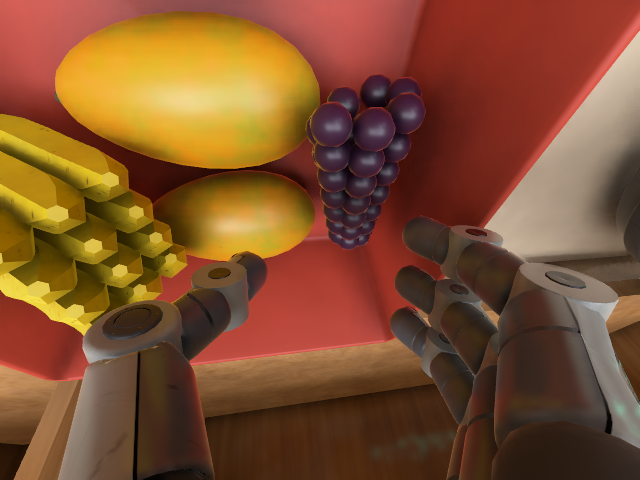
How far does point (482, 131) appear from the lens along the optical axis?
144 millimetres

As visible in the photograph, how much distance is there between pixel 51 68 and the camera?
191 millimetres

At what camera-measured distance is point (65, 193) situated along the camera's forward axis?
131 mm

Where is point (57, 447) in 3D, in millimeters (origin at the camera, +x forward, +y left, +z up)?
(276, 277, -219)

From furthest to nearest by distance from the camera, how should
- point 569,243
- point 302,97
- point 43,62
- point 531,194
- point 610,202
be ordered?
point 569,243 → point 610,202 → point 531,194 → point 43,62 → point 302,97

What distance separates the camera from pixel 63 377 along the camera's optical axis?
0.244 meters

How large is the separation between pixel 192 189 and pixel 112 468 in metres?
0.215

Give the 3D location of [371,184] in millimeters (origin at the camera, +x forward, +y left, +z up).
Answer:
(167, -33, 35)

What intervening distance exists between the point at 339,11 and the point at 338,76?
4.2cm

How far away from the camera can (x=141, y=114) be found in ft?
0.491

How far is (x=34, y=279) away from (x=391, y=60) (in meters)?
0.273

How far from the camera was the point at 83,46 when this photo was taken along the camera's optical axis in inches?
5.70

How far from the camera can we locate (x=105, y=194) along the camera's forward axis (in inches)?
5.73

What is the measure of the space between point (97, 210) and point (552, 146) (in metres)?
0.461

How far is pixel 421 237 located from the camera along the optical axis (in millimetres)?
131

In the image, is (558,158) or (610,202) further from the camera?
(610,202)

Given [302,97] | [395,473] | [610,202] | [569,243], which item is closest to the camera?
[302,97]

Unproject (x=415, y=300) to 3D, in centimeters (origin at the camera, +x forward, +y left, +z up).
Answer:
(14.1, -5.1, -3.3)

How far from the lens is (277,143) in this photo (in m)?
0.177

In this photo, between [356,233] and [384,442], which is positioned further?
[384,442]

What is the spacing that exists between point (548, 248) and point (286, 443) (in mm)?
792

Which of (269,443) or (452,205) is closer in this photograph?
(452,205)

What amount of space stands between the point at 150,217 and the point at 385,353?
1.548 feet
